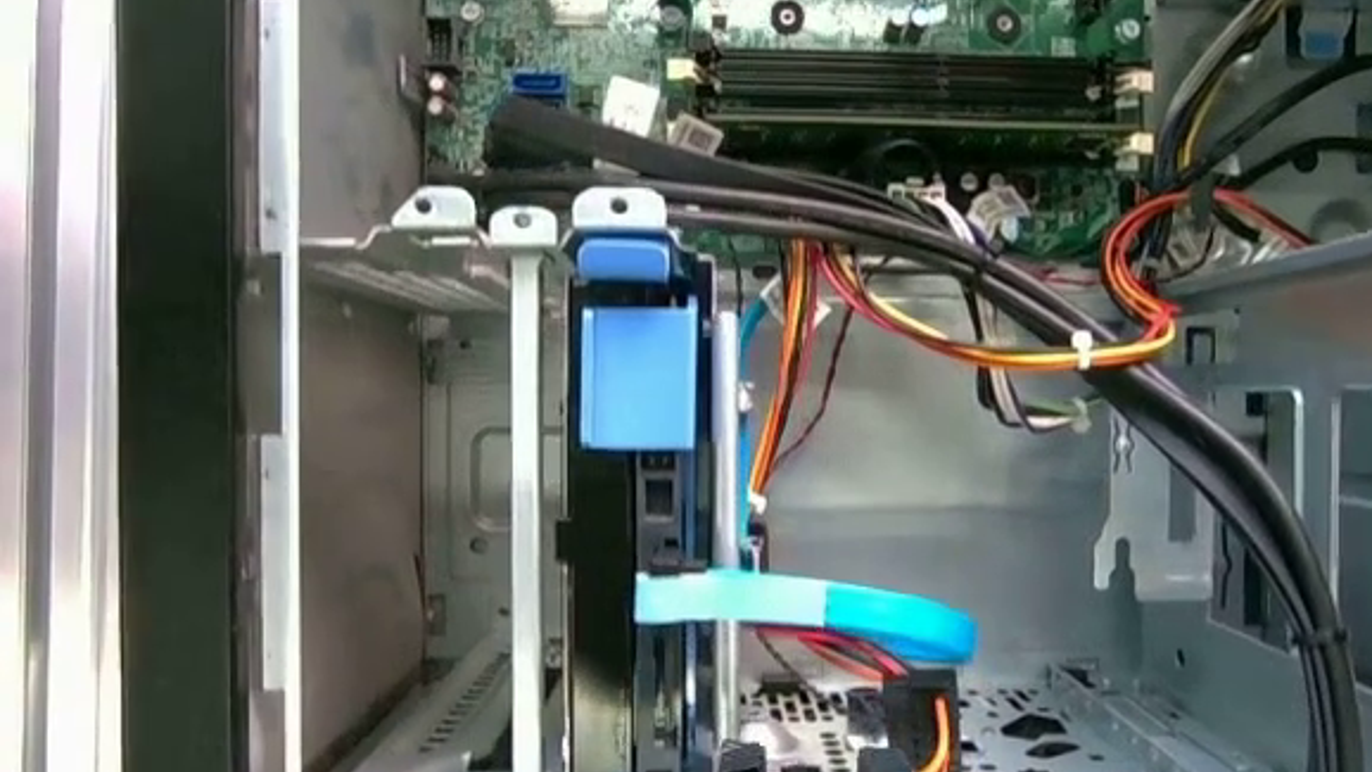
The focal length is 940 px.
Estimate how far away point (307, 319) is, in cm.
22.9
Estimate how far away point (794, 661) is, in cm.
33.2
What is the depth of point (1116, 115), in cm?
30.7
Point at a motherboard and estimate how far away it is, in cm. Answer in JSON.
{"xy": [884, 10], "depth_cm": 32.0}
